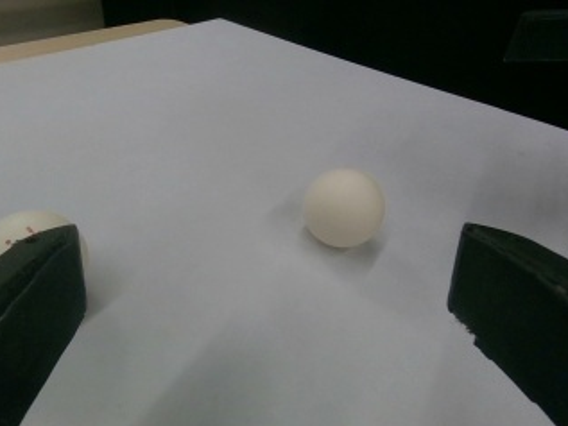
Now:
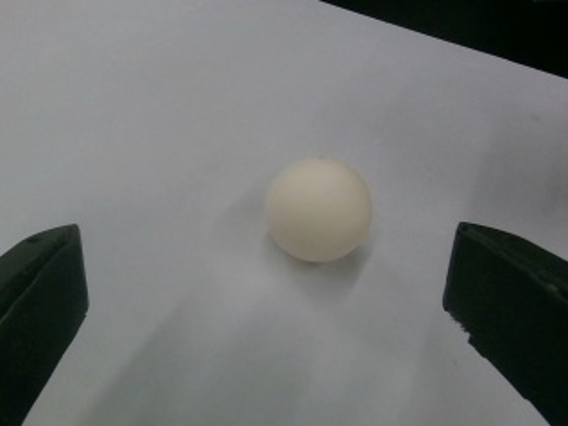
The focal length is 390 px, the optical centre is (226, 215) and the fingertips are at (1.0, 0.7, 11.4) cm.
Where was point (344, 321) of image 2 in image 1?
[365, 291]
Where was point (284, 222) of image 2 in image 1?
[318, 214]
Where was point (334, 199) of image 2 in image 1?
[357, 196]
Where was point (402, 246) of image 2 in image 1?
[410, 242]
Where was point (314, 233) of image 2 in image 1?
[342, 221]
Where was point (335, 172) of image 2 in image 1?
[358, 177]
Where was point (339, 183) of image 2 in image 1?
[361, 185]
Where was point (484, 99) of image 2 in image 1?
[479, 137]
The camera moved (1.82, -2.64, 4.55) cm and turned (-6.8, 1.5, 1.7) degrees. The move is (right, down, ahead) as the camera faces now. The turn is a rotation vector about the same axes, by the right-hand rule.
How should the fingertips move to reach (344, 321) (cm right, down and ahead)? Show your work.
In image 1: (365, 291)
Lens distortion: small
With the camera's turn undone = (365, 291) rotated by (6.8, -1.5, -1.7) degrees = (353, 239)
Parallax in y = 239 − 321 = -82 px
Pixels from centre = 239 − 215 = 24 px
Depth = (focal length × move down − pixels from centre × move ahead) / parallax = (390 × (-2.64) − 24 × 4.55) / (-82) = (-1029.6 − 109.2) / (-82) = -1138.8 / (-82) = 13.9 cm
Right of the camera = (x − centre x) × depth / focal length = (344 − 226) × 13.9 / 390 = 4.2 cm
Down from the camera = (y − centre y) × depth / focal length = (321 − 215) × 13.9 / 390 = 3.8 cm
Offset = (right, down, depth) − fingertips = (4.2, 3.8, 13.9) − (1.0, 0.7, 11.4) = (3.2, 3.1, 2.5) cm
Between the fingers? no
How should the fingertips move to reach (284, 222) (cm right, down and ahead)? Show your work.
In image 1: (318, 214)
Lens distortion: small
With the camera's turn undone = (318, 214) rotated by (6.8, -1.5, -1.7) degrees = (307, 165)
Parallax in y = 165 − 222 = -57 px
Pixels from centre = 165 − 215 = -50 px
Depth = (focal length × move down − pixels from centre × move ahead) / parallax = (390 × (-2.64) − (-50) × 4.55) / (-57) = (-1029.6 − (-227.5)) / (-57) = -802.1 / (-57) = 14.1 cm
Right of the camera = (x − centre x) × depth / focal length = (284 − 226) × 14.1 / 390 = 2.1 cm
Down from the camera = (y − centre y) × depth / focal length = (222 − 215) × 14.1 / 390 = 0.3 cm
Offset = (right, down, depth) − fingertips = (2.1, 0.3, 14.1) − (1.0, 0.7, 11.4) = (1.1, -0.4, 2.7) cm
Between the fingers? no
